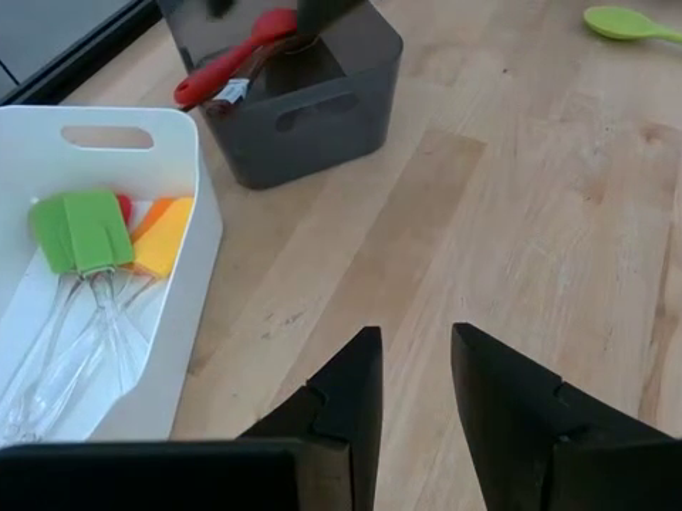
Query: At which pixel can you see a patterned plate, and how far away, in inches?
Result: I'd need a view that shows the patterned plate, and this one doesn't.
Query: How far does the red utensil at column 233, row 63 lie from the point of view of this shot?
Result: 12.6 inches.
